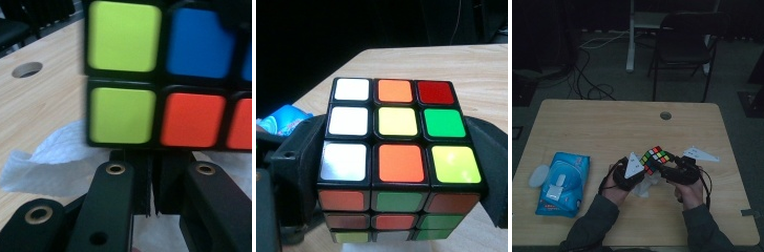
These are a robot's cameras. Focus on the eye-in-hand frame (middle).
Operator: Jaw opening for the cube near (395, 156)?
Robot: 0.052 m
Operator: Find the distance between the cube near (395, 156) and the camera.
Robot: 0.079 m
